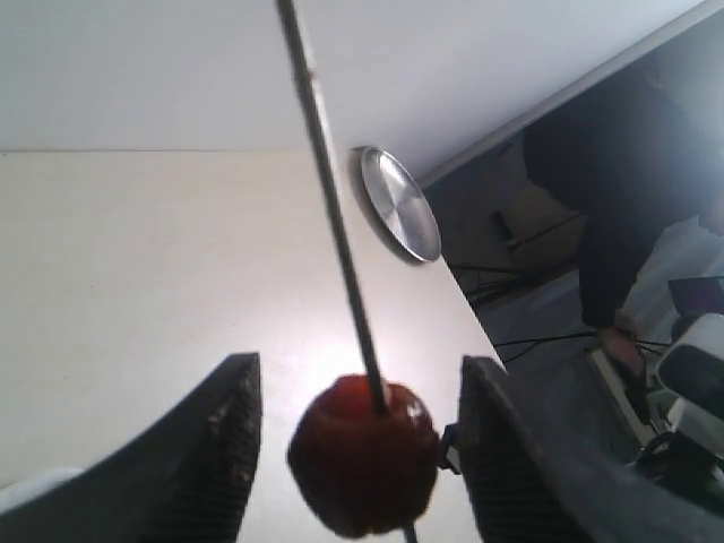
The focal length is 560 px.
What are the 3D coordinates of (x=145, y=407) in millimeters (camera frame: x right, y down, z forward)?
(-136, 103, 356)

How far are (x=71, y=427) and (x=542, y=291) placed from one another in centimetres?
220.8

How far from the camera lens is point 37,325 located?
0.327m

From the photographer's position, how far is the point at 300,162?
68.3 cm

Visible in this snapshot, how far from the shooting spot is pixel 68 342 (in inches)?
13.24

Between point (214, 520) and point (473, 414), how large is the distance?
5.0cm

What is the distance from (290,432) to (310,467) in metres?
0.349

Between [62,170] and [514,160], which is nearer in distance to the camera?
[62,170]

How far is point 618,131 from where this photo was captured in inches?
55.85

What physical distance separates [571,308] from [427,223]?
1.447 m

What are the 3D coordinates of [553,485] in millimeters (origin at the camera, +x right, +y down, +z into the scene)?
(24, 30, 71)

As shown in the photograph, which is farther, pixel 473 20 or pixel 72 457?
pixel 473 20

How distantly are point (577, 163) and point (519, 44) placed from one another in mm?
765

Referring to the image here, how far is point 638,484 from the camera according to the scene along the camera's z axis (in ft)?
0.236

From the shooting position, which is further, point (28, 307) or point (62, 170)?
point (62, 170)

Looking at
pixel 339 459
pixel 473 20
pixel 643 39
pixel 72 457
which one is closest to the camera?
pixel 339 459

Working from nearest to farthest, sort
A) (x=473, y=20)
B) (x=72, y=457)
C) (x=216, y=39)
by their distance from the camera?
(x=72, y=457) < (x=216, y=39) < (x=473, y=20)

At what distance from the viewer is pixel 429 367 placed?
2.275 feet

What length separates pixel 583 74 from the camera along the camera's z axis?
50.40 inches

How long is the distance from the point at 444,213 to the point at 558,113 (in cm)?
41.0

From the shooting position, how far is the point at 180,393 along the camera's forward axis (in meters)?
0.383

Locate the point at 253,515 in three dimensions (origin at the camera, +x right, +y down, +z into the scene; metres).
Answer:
(-0.073, 0.184, 0.383)

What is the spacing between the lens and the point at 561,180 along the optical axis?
148.7 centimetres
